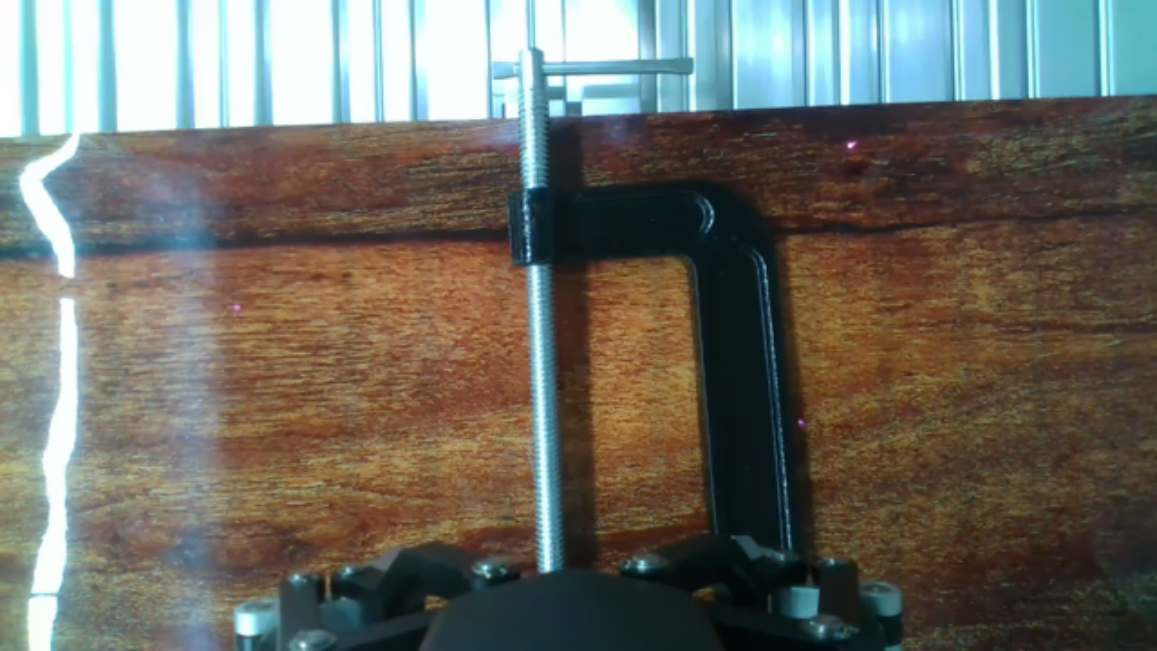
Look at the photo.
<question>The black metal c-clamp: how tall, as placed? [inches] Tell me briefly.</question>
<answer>As it sits, the black metal c-clamp is 1.0 inches tall.</answer>
